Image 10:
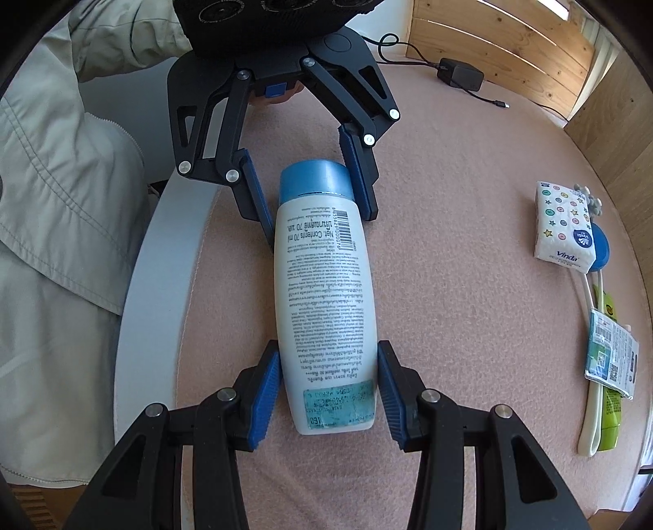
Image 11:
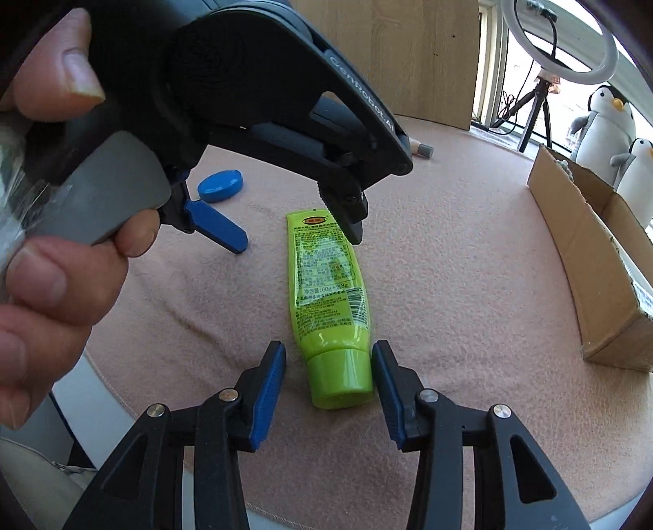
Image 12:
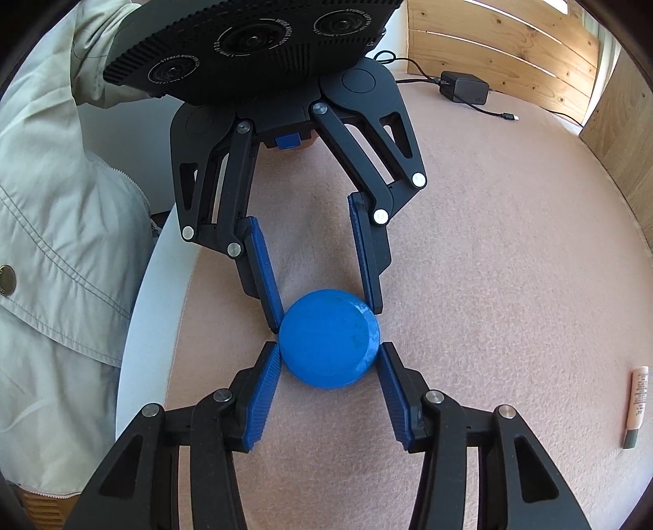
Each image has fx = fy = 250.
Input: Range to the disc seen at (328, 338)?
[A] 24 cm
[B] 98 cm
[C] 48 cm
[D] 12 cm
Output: D
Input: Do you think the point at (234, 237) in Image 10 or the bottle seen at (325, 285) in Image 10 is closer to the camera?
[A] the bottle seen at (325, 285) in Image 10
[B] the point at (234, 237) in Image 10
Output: A
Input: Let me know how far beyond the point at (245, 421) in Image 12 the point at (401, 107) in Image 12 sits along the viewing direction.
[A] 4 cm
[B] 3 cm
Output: B
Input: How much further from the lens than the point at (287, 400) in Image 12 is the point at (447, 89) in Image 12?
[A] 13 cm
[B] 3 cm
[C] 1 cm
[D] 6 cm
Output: A
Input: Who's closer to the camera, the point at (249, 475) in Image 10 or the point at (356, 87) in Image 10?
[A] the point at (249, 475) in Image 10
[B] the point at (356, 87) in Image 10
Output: A
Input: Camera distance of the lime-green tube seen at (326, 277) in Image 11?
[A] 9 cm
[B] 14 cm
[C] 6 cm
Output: B
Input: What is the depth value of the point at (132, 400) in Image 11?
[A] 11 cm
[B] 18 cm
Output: A
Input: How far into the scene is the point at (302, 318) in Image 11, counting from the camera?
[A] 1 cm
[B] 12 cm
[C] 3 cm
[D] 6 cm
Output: B
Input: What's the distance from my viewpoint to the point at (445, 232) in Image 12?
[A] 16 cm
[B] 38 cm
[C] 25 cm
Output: A
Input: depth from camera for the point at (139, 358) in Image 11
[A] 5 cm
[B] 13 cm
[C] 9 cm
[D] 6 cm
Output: B
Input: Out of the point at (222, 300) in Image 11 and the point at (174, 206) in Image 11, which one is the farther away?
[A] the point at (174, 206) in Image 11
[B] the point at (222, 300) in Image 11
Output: B
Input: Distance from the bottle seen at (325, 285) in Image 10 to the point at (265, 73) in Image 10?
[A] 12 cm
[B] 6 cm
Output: A
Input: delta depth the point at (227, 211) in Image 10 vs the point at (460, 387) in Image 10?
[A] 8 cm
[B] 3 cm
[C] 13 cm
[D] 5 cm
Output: D
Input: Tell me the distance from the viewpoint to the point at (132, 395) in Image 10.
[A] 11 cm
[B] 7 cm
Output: A
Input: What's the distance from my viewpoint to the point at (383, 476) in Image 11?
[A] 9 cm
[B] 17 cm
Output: A
